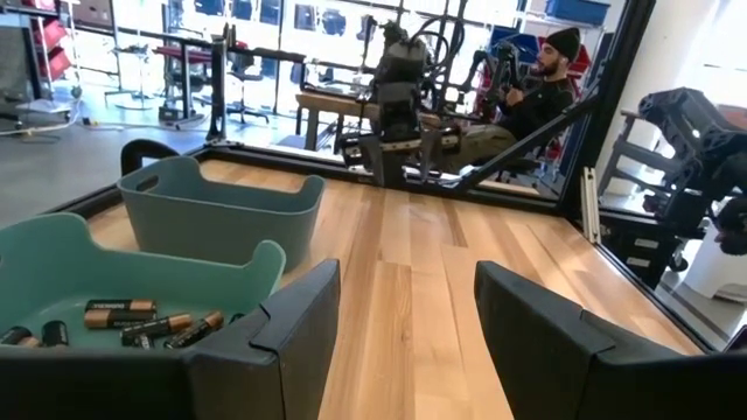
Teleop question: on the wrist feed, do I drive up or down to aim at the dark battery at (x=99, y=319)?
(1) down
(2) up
1

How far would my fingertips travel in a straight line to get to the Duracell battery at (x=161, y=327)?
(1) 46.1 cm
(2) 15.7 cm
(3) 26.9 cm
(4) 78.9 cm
3

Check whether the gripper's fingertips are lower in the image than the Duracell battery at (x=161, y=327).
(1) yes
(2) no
2

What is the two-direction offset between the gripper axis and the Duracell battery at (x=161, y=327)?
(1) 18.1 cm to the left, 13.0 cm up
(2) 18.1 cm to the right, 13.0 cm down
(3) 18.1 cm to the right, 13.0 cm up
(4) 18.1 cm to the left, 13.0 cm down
4

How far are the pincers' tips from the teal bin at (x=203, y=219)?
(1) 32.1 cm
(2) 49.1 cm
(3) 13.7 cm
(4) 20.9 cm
1

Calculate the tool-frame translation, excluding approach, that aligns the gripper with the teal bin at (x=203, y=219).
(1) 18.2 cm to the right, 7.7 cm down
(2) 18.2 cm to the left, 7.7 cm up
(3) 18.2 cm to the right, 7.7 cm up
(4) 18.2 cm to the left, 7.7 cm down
4

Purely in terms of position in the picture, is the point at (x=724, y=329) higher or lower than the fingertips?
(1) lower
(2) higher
1

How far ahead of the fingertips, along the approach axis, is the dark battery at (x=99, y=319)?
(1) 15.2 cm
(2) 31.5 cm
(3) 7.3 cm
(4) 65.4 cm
1

